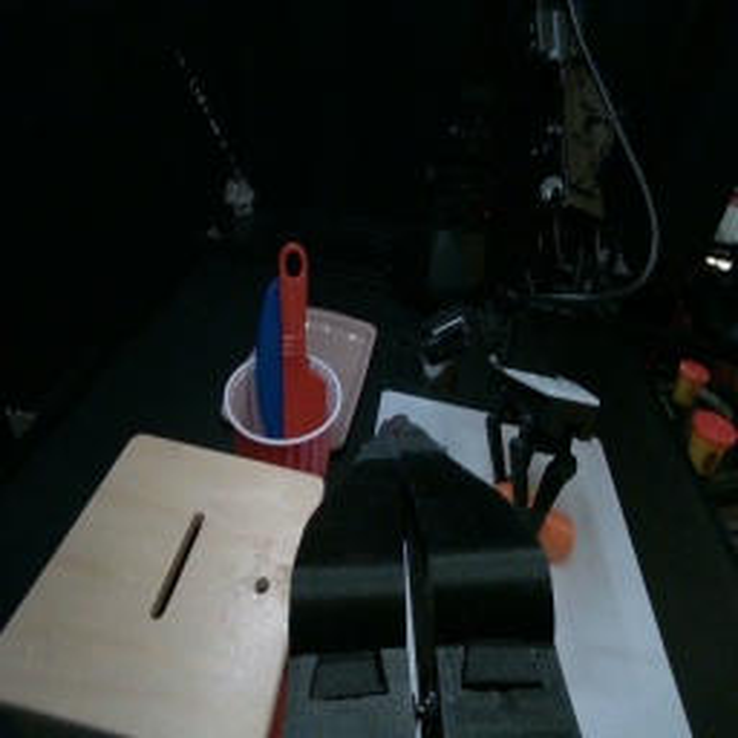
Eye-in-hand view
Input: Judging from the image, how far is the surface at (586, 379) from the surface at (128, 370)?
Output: 64.8 centimeters
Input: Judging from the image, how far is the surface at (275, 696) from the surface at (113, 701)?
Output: 8.3 centimeters
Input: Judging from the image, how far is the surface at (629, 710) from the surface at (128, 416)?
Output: 56.2 centimeters
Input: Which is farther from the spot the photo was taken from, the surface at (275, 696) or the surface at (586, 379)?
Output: the surface at (586, 379)
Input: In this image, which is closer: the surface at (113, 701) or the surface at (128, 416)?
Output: the surface at (113, 701)
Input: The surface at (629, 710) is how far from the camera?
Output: 36.1 centimeters
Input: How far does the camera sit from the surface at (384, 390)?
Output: 61.7 centimeters
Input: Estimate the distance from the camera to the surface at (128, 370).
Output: 60.6 centimeters
